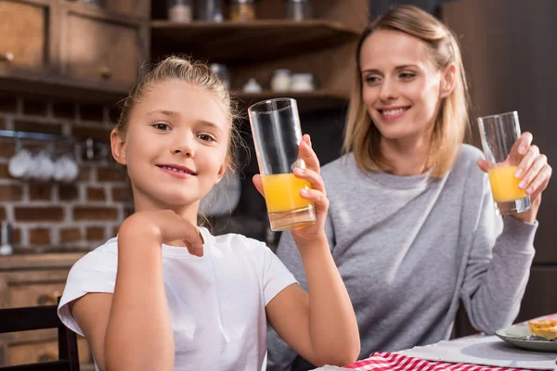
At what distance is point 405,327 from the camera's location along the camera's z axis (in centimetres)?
151

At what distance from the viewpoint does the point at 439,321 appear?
4.93 ft

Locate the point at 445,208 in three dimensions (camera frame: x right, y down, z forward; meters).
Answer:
(0.39, 0.05, 1.56)

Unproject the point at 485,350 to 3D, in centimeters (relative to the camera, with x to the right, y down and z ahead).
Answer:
(31, 25, 99)

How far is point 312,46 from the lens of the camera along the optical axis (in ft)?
9.97

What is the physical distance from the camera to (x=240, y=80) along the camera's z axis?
3295 mm

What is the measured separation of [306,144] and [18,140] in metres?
2.03

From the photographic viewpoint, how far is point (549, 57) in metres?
2.40

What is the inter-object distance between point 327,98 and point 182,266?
1922mm

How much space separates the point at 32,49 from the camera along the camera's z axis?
2402 mm

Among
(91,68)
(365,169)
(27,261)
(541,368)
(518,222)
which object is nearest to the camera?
(541,368)

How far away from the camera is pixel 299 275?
1460mm

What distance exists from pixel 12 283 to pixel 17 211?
519 mm

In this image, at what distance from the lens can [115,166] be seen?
1354mm

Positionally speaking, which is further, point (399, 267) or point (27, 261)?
point (27, 261)

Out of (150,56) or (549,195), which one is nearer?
(549,195)

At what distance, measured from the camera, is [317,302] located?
97 centimetres

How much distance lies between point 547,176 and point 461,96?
0.52 m

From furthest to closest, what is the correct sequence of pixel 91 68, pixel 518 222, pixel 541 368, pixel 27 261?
pixel 91 68, pixel 27 261, pixel 518 222, pixel 541 368

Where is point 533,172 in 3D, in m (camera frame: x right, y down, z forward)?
(0.45, -0.02, 1.17)

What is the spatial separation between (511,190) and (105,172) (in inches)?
80.9

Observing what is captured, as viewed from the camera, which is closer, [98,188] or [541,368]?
[541,368]

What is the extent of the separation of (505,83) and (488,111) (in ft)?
0.39
